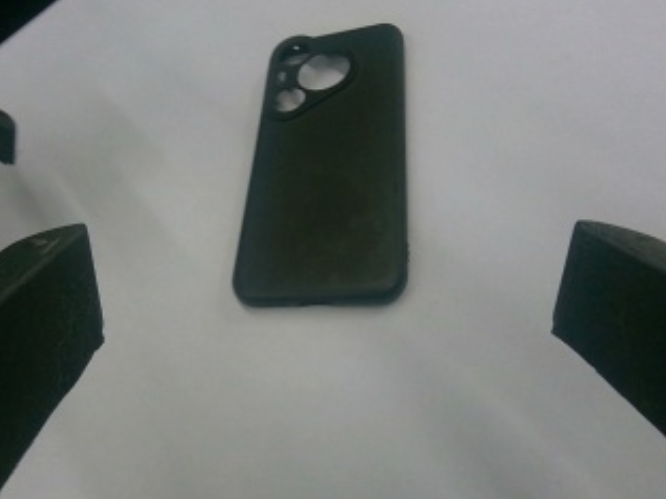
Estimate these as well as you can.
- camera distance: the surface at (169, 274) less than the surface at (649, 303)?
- no
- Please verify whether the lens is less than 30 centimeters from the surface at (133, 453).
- yes
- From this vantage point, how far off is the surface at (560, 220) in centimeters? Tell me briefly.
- Roughly 19.3 centimeters from the viewpoint.
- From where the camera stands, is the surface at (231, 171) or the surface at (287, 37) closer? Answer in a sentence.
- The surface at (231, 171) is in front.
